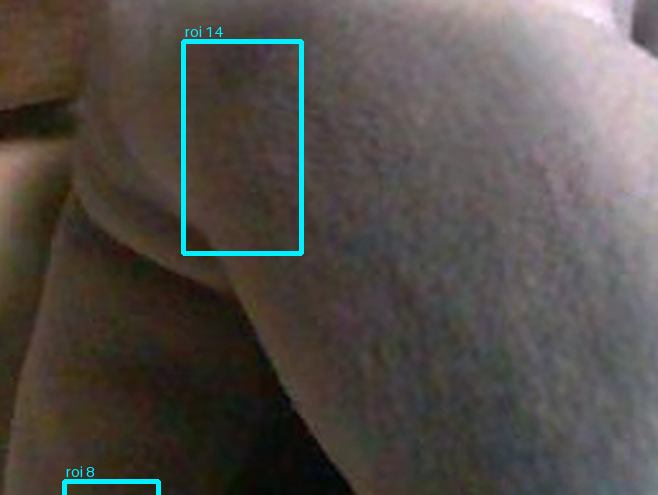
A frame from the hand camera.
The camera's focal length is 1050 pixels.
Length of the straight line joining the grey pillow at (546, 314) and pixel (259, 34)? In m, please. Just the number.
0.026

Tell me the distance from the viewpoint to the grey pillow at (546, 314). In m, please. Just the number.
0.054

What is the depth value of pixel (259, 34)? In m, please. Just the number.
0.065

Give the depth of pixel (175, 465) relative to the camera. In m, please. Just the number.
0.108

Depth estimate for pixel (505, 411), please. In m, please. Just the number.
0.055

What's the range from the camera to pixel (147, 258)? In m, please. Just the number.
0.097

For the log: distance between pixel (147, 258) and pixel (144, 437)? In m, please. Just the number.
0.022

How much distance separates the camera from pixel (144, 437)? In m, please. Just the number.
0.109

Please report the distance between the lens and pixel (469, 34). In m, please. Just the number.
0.058

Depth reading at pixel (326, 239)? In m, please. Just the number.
0.058

